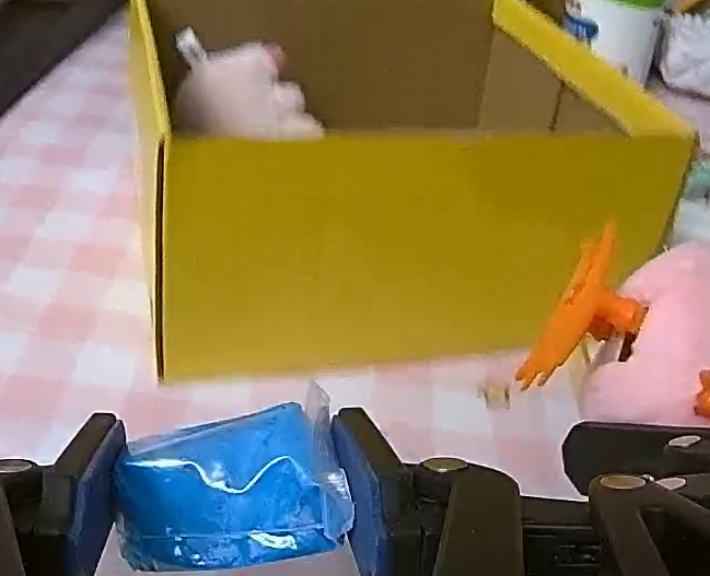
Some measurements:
Give a pixel on the pink checked tablecloth, and its distance along the optical axis in inches. x=14, y=267, 15.2 in
Is the camera more than 7 in away from the spot at x=73, y=553? Reply YES or NO. NO
The blue plastic-wrapped packet at x=228, y=502 closer than 2.4 in to the lens? Reply YES or NO. NO
Which one's nearer, the spot at x=610, y=324 or the open yellow cardboard box at x=408, y=234? the spot at x=610, y=324
